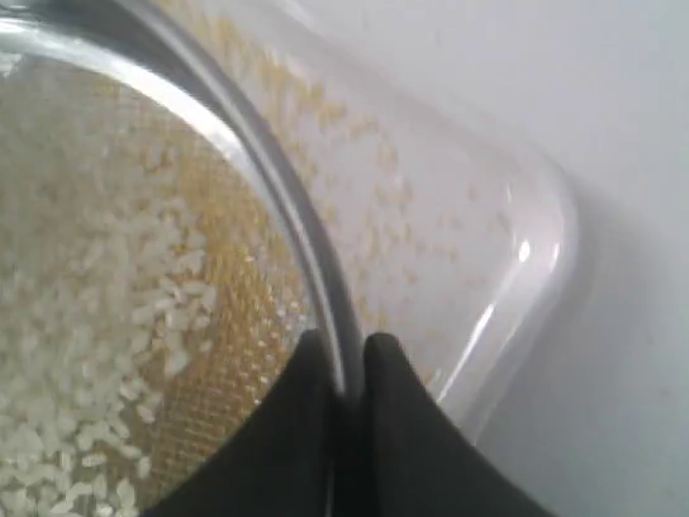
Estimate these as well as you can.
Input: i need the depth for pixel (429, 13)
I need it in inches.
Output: 8.3 in.
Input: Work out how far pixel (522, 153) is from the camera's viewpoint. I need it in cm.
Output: 19.2 cm.
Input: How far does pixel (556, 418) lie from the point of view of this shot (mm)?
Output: 180 mm.
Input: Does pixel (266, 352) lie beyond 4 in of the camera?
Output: Yes.
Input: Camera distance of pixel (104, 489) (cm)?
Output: 13.4 cm.
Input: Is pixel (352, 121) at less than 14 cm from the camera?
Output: No.
